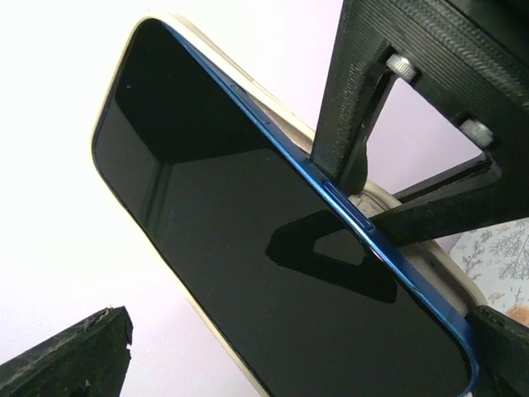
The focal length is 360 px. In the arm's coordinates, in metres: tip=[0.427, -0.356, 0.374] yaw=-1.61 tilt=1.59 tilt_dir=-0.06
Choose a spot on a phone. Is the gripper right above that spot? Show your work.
Phone: pixel (335, 326)
Where the gripper would land: (345, 372)
Offset right in the image: about 0.005 m, after correcting for the viewing angle (in raw pixels, the point is left of the landing spot)
Offset up in the image: about 0.006 m
Image right, in the arm's axes = (cos(yaw), sin(yaw)) = (cos(-1.61), sin(-1.61)) = (-0.039, -0.999)
Image up, in the arm's axes = (-sin(yaw), cos(yaw)) = (0.999, -0.039)
Move = offset right * image right + offset up * image up = 0.005 * (-0.039, -0.999) + 0.006 * (0.999, -0.039) = (0.006, -0.005) m
New position = tip + move = (0.427, -0.356) + (0.006, -0.005) = (0.433, -0.361) m
Length of the move = sqrt(0.006^2 + (-0.005)^2) = 0.008 m
Lined up (within 0.02 m)? 0.008 < 0.02, so yes
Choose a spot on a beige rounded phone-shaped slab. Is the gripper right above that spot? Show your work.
Beige rounded phone-shaped slab: pixel (374, 200)
Where the gripper would land: (345, 372)
Offset right in the image: about 0.035 m
Offset up in the image: about 0.023 m
Image right, in the arm's axes = (cos(yaw), sin(yaw)) = (cos(-1.61), sin(-1.61)) = (-0.039, -0.999)
Image up, in the arm's axes = (-sin(yaw), cos(yaw)) = (0.999, -0.039)
Move = offset right * image right + offset up * image up = 0.035 * (-0.039, -0.999) + 0.023 * (0.999, -0.039) = (0.022, -0.036) m
New position = tip + move = (0.427, -0.356) + (0.022, -0.036) = (0.449, -0.392) m
Length of the move = sqrt(0.022^2 + (-0.036)^2) = 0.042 m
Lined up (within 0.02 m)? 0.042 >= 0.02, so no
